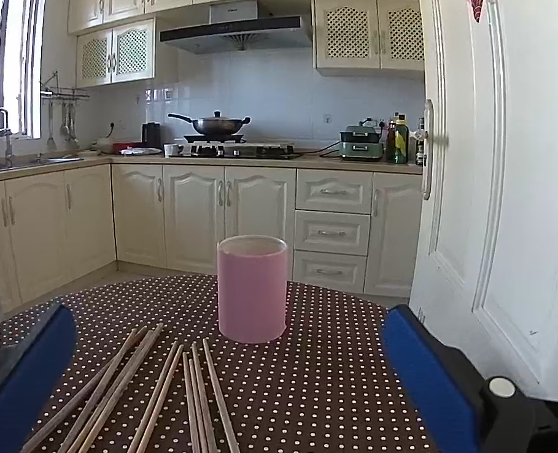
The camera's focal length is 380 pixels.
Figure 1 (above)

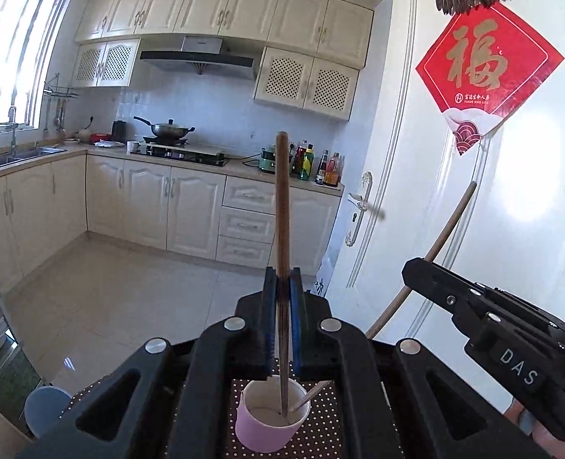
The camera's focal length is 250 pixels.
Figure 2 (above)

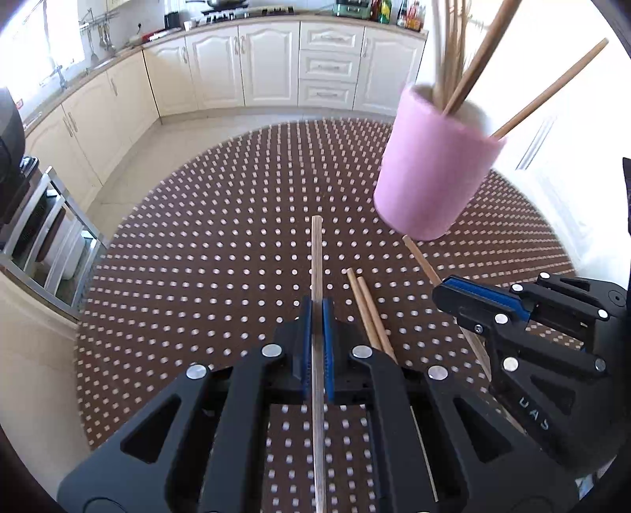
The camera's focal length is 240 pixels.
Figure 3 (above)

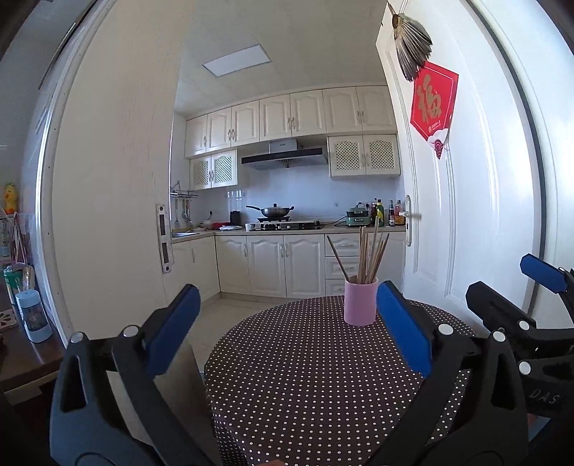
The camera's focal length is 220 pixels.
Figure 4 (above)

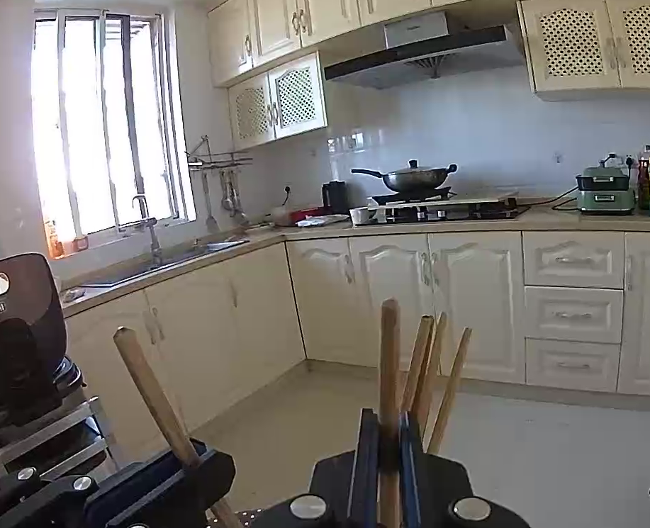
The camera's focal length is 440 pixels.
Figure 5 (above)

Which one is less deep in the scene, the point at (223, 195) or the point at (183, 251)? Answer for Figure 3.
The point at (183, 251) is nearer the lens.
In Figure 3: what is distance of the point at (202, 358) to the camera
I'd say 129mm.
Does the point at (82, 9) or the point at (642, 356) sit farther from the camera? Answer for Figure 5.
The farther one is the point at (82, 9).
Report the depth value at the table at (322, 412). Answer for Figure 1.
Its depth is about 286mm.
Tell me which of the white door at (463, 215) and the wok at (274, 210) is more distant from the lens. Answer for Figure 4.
That would be the wok.
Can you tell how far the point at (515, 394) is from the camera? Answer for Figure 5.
I'd estimate 1590mm.
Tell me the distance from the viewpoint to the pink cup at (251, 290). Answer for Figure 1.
I'd say 379mm.
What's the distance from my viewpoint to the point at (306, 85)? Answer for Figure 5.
Approximately 2150mm.
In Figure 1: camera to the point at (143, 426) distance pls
About 249mm.
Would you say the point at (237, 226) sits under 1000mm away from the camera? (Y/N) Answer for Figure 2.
N
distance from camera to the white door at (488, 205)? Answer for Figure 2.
I'd estimate 335mm.
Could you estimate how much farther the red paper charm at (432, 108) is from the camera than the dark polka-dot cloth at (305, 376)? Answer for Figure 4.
by 278mm
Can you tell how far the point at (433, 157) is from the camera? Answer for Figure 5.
Around 2076mm.
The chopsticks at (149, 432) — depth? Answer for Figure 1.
It's roughly 243mm from the lens.
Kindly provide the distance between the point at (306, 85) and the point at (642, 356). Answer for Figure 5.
Looks like 1976mm.
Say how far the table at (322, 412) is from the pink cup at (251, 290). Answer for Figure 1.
The distance is about 145mm.
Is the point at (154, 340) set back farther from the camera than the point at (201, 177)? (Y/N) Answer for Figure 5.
N
